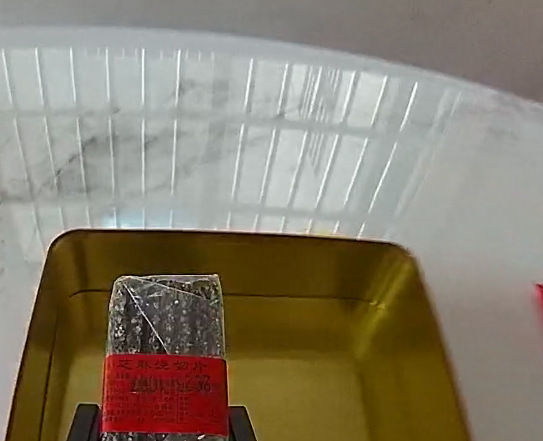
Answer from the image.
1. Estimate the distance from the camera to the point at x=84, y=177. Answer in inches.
12.6 inches
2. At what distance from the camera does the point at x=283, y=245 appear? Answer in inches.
9.5 inches
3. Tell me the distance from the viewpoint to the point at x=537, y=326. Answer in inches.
12.0 inches
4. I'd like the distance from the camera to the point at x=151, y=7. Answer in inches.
39.2 inches
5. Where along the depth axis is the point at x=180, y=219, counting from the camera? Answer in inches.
12.1 inches
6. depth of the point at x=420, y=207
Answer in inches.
14.2 inches
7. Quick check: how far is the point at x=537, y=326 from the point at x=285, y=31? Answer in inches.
36.0 inches
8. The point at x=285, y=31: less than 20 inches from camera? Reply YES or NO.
NO
